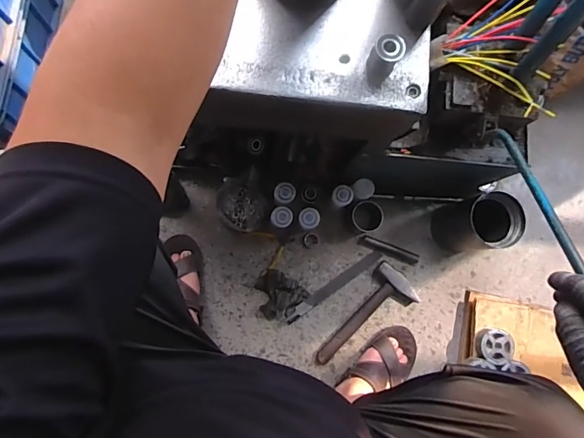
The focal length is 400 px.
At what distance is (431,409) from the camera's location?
50.0cm

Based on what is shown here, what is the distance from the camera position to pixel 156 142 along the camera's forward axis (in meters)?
0.24

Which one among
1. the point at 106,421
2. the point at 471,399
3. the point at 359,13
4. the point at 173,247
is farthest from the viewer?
the point at 173,247

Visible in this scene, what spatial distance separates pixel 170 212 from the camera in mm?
891

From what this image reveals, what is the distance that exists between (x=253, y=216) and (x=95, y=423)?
67.7cm

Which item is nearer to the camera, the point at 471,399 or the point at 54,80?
the point at 54,80

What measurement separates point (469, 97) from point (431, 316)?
52.6 centimetres

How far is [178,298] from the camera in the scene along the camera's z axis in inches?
21.30

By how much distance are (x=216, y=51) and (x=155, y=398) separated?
26.1 centimetres

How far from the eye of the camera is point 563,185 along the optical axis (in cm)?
104.3

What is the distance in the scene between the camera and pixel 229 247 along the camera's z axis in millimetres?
920

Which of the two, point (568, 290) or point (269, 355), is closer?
point (568, 290)

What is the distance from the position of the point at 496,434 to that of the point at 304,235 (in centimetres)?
55.7

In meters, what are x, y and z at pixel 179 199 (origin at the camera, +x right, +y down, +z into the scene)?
(-0.259, -0.045, 0.899)

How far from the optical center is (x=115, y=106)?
209mm

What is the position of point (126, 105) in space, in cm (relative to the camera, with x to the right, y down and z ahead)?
(-9.0, -6.2, 21.2)

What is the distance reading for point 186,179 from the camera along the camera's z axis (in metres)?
0.91

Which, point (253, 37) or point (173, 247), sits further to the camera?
point (173, 247)

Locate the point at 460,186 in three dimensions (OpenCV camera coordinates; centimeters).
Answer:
(38.8, -7.6, 93.9)

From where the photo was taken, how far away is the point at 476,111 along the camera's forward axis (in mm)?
660

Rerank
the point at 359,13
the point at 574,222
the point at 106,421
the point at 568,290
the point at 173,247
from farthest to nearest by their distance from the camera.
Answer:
1. the point at 574,222
2. the point at 173,247
3. the point at 359,13
4. the point at 568,290
5. the point at 106,421

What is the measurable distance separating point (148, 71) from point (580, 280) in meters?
0.39

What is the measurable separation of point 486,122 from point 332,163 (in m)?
0.29
